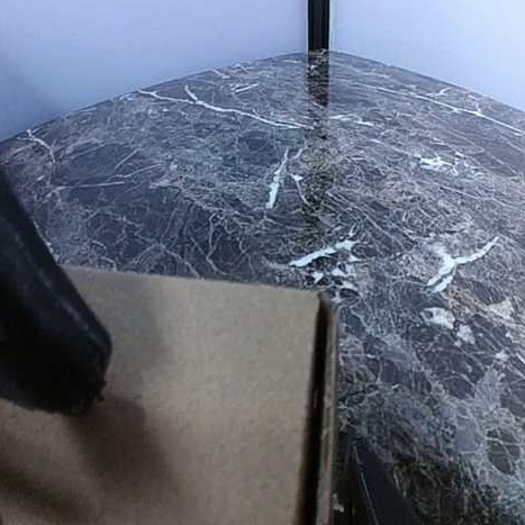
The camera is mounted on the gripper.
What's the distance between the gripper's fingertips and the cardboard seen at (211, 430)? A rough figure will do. around 6 cm
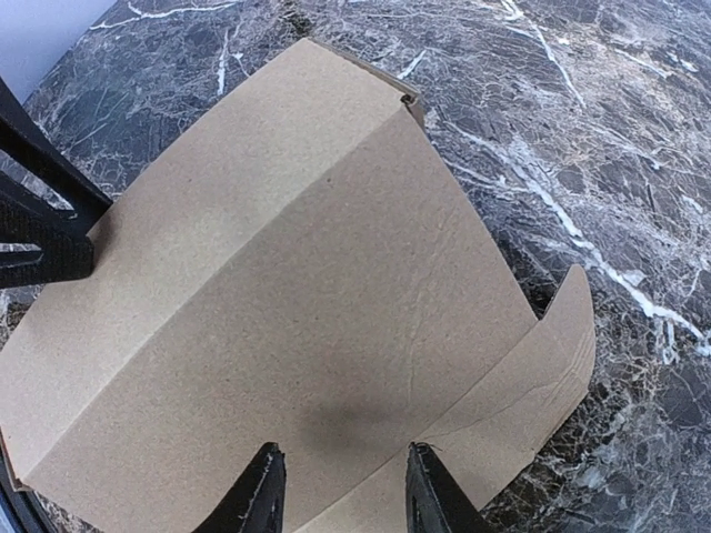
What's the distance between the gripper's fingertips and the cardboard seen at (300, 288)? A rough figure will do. around 5 cm
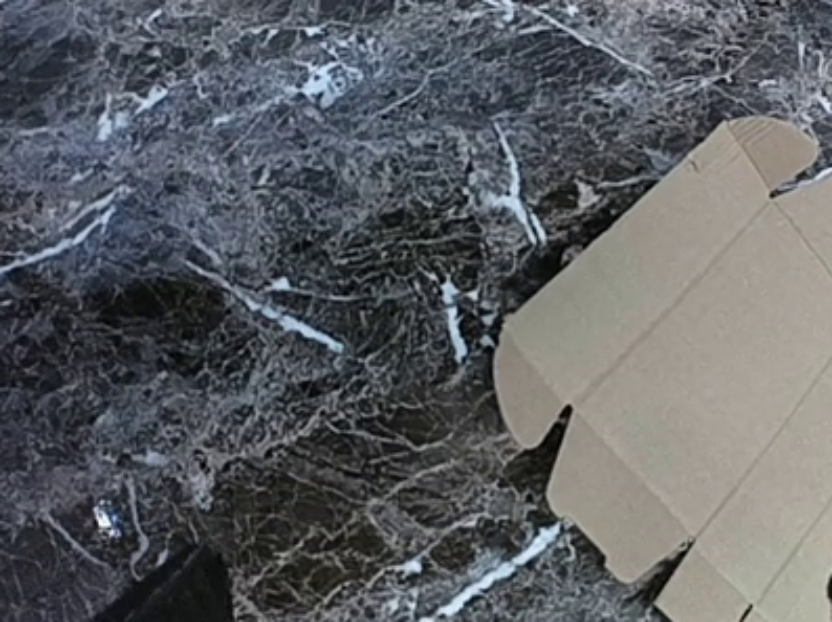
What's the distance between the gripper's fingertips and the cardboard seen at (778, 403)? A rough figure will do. around 29 cm
